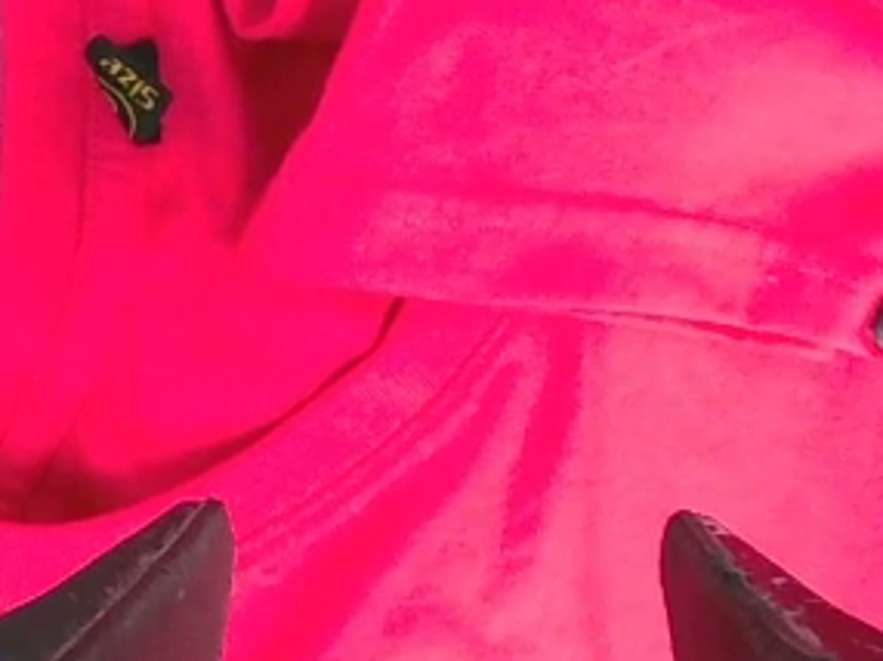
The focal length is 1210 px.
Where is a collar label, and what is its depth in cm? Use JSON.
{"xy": [125, 84], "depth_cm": 18.4}
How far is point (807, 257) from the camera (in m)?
0.259
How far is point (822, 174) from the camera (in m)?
0.254
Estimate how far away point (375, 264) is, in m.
0.213
